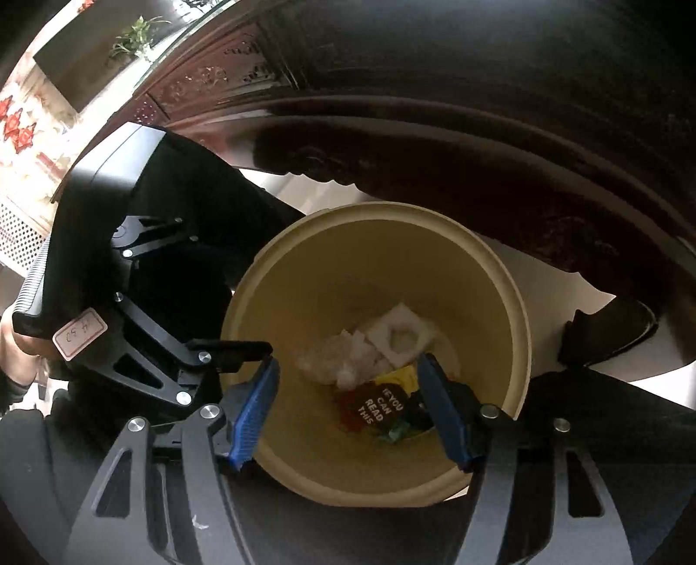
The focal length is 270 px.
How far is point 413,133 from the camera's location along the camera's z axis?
0.620 feet

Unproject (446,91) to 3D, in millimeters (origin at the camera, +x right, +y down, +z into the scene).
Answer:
(72, -143, 142)

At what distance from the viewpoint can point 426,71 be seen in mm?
136

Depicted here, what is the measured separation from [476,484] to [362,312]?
0.38m

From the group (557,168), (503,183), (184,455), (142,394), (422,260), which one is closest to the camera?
(184,455)

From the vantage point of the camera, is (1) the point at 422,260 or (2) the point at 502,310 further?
(1) the point at 422,260

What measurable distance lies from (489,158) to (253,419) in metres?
0.22

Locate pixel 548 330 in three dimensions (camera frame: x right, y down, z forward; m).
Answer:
(0.366, 0.071, 0.379)

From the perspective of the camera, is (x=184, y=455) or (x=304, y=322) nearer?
(x=184, y=455)

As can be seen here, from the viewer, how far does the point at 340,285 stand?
37.0 cm

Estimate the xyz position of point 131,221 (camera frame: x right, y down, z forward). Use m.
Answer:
(-0.161, -0.052, 0.147)

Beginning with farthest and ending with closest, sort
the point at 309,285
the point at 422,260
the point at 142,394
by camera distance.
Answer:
the point at 309,285, the point at 422,260, the point at 142,394

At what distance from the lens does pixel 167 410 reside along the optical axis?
0.09m

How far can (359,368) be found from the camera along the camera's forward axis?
420 millimetres

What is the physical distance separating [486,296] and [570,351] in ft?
0.92

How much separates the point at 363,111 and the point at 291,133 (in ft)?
0.36

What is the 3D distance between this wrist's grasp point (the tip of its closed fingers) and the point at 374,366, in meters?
0.30

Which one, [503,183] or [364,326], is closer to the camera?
[503,183]

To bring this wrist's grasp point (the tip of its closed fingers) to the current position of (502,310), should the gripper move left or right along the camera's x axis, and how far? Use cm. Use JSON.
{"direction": "right", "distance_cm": 13.1}

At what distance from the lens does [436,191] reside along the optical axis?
0.730 feet

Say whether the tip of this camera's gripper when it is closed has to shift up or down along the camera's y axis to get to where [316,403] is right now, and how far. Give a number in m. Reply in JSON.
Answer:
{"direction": "down", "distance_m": 0.131}

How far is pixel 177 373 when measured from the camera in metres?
0.11

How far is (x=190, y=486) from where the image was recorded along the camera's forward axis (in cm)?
4.4

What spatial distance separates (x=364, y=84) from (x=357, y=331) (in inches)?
14.26

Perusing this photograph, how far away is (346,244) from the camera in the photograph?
0.30 meters

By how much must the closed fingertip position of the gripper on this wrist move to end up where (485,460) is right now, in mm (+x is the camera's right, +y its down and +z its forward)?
(37, 10, -73)

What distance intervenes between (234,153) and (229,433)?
42.7cm
